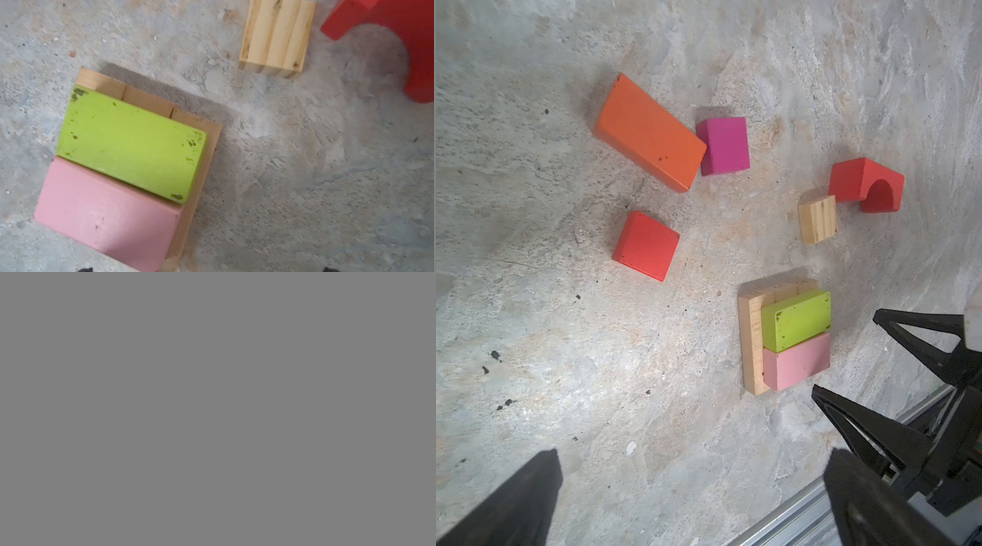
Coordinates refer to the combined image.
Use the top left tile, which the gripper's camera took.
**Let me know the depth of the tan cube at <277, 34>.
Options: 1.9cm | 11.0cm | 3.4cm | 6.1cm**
11.0cm

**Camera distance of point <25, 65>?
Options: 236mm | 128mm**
128mm

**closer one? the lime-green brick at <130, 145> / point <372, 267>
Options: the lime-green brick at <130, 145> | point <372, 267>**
the lime-green brick at <130, 145>

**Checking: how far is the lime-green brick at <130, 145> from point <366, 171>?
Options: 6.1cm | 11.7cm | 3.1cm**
11.7cm

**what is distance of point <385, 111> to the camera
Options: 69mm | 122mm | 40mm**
122mm

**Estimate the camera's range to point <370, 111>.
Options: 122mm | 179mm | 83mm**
122mm

